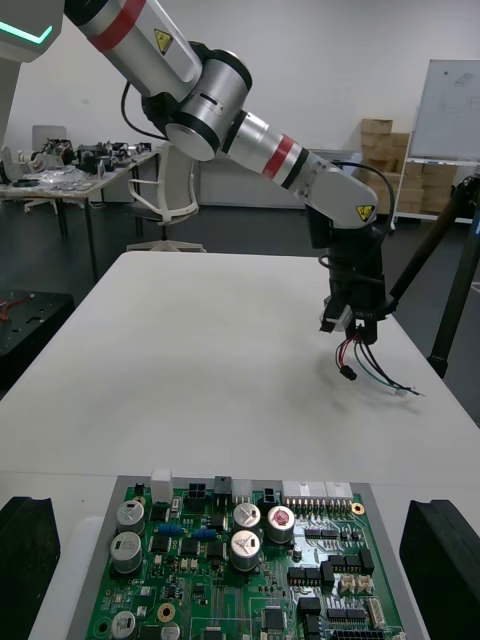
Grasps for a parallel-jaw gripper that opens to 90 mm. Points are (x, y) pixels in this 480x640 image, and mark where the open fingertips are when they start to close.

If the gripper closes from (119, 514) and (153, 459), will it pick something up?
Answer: No

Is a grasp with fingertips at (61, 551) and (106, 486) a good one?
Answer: No

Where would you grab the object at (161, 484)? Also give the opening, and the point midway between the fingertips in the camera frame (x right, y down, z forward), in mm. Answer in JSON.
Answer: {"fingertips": [[137, 491], [187, 492]], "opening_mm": 35, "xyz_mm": [-51, 121, 277]}

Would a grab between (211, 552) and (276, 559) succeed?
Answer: Yes

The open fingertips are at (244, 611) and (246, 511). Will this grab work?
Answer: No

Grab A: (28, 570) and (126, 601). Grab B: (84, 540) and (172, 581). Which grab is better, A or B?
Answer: B

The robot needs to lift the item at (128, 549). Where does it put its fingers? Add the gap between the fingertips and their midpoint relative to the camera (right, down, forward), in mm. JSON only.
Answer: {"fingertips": [[85, 567], [168, 547]], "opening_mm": 49, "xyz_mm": [-65, 144, 237]}

